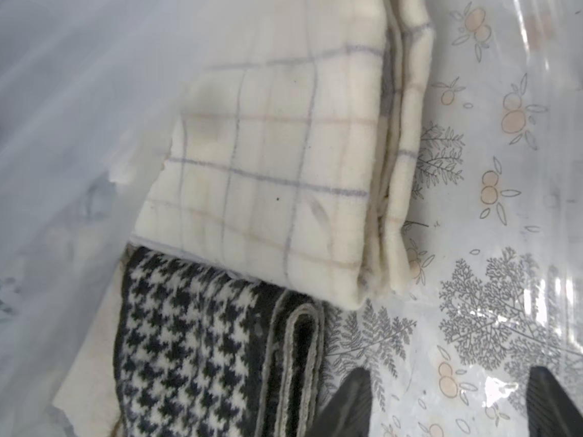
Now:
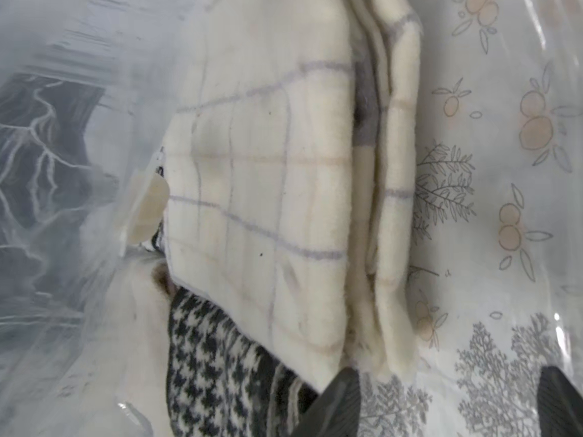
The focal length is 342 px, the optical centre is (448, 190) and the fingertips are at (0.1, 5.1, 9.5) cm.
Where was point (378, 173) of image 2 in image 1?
[390, 139]
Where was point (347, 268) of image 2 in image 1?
[368, 205]
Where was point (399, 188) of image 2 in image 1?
[411, 149]
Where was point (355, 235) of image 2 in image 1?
[373, 182]
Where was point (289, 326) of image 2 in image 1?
[312, 251]
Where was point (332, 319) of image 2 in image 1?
[355, 243]
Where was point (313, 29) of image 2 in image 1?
[359, 21]
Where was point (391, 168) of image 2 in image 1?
[405, 134]
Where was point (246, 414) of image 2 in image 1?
[238, 347]
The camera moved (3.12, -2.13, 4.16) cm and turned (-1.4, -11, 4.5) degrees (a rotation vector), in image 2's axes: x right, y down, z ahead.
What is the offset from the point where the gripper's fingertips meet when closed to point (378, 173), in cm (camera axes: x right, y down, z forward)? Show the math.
Match in image 1: (390, 139)
Lens distortion: small
With the camera's turn undone = (390, 139) rotated by (1.4, 11, -4.5) degrees = (452, 133)
Shift in x = 452 − 378 = 74 px
Pixels from centre = 452 − 448 = 4 px
Depth = (focal length × move right − pixels from centre × move ahead) / shift = (342 × 3.12 − 4 × 4.16) / 74 = (1067.04 − 16.64) / 74 = 1050.4 / 74 = 14.2 cm
Right of the camera = (x − centre x) × depth / focal length = (378 − 448) × 14.2 / 342 = -2.9 cm
Down from the camera = (y − centre y) × depth / focal length = (173 − 190) × 14.2 / 342 = -0.7 cm
Offset = (right, down, depth) − fingertips = (-2.9, -0.7, 14.2) − (0.1, 5.1, 9.5) = (-3.0, -5.8, 4.7) cm
Between the fingers? no
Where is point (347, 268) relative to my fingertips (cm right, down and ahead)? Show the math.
Match in image 1: (368, 205)
Lens distortion: small
With the camera's turn undone = (368, 205) rotated by (1.4, 11, -4.5) degrees = (436, 200)
Shift in x = 436 − 347 = 89 px
Pixels from centre = 436 − 448 = -12 px
Depth = (focal length × move right − pixels from centre × move ahead) / shift = (342 × 3.12 − (-12) × 4.16) / 89 = (1067.04 − (-49.92)) / 89 = 1116.96 / 89 = 12.6 cm
Right of the camera ≈ -3.7 cm
Down from the camera ≈ 2.7 cm
Offset = (right, down, depth) − fingertips = (-3.7, 2.7, 12.6) − (0.1, 5.1, 9.5) = (-3.8, -2.4, 3.1) cm
Between the fingers? no
